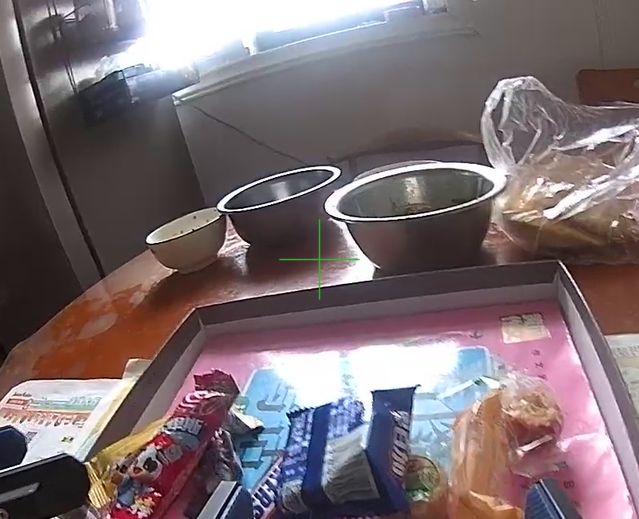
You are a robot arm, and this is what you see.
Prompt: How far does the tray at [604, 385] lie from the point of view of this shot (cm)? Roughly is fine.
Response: 21

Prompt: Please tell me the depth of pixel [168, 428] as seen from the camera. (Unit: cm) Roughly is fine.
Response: 22

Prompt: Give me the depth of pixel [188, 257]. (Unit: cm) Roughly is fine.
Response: 60

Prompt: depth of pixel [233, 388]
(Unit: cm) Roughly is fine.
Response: 25

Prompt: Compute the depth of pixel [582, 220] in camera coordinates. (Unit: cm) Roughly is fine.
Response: 37

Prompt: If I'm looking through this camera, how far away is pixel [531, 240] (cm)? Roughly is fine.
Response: 40

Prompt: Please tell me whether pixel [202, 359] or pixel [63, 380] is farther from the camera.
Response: pixel [63, 380]

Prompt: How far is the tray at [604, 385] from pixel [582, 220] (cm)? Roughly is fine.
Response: 20

